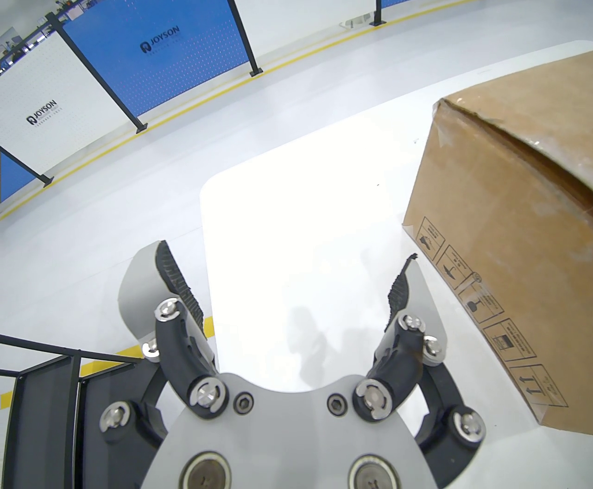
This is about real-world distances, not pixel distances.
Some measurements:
The distance separating the spot at pixel (116, 228) and the spot at pixel (462, 103) is roughly 205.0 centimetres.
The distance separating the spot at pixel (125, 100) and the spot at pixel (314, 309) is roughly 298.3 centimetres.
The distance separating the spot at pixel (56, 124) and the spot at pixel (245, 363) is roughly 327.8 centimetres.
The range from the camera to the spot at pixel (350, 349) is 23.8 centimetres.
Comparing how far the spot at pixel (245, 363) and the spot at pixel (462, 103) are from the camera, the nearer is the spot at pixel (462, 103).
Measured from the camera, the spot at pixel (116, 228) is 162.6 centimetres away.
